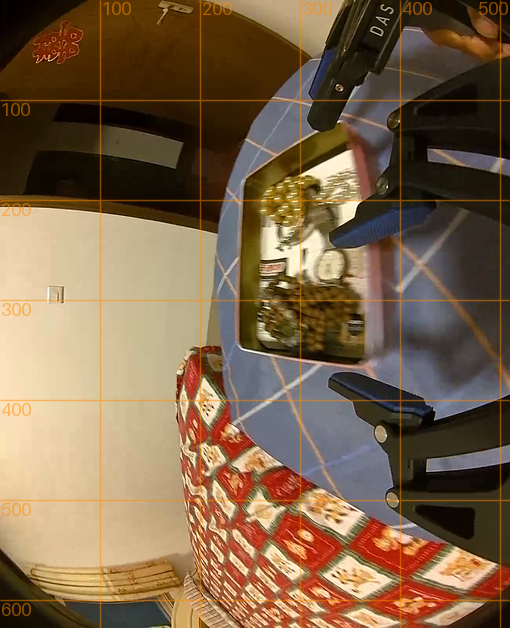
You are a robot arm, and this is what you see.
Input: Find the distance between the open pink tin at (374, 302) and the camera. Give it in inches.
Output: 5.6 inches, roughly.
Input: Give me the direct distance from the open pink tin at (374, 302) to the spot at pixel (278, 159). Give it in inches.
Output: Just about 7.0 inches.
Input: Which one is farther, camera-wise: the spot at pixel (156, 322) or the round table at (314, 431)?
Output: Probably the spot at pixel (156, 322).
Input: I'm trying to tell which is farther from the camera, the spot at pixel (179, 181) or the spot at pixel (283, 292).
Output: That's the spot at pixel (179, 181).
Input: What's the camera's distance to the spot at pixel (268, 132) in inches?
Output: Estimated at 11.2 inches.
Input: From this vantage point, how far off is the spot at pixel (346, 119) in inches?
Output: It's about 7.6 inches away.
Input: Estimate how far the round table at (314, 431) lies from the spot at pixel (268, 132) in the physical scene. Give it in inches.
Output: About 15.4 inches, straight-line.
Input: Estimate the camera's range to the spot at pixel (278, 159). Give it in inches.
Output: I'd say 8.4 inches.
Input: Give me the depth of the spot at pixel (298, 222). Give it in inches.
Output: 8.7 inches.
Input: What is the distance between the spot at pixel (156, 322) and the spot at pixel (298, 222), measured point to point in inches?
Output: Around 48.8 inches.
